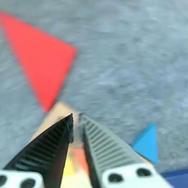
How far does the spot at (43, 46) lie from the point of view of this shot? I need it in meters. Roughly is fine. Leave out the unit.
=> 0.16
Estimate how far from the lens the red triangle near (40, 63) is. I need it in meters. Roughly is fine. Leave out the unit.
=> 0.16
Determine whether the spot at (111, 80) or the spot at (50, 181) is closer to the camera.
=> spot at (50, 181)
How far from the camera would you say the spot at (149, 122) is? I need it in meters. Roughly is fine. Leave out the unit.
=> 0.18
